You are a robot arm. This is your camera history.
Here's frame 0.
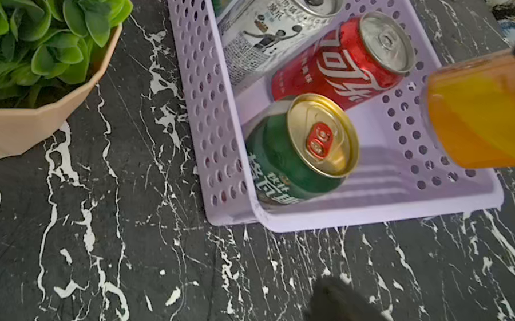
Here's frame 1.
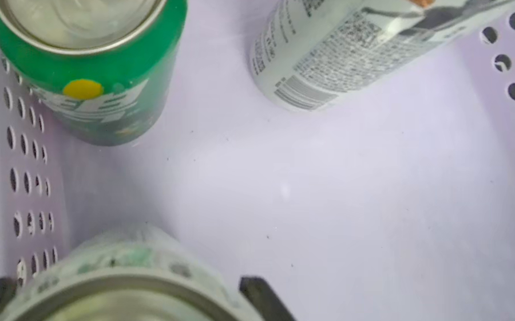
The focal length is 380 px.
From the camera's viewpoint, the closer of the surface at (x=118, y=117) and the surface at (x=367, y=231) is the surface at (x=118, y=117).
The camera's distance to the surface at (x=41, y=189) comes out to 156 millimetres.
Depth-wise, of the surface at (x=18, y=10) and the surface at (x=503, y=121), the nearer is the surface at (x=18, y=10).
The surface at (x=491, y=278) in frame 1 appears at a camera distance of 243 millimetres.
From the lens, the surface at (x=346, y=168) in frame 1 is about 230 millimetres away.
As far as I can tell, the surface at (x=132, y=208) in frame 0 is 305 millimetres from the camera.
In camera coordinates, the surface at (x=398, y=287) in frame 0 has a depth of 438 millimetres.
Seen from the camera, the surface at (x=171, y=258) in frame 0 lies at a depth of 313 millimetres.
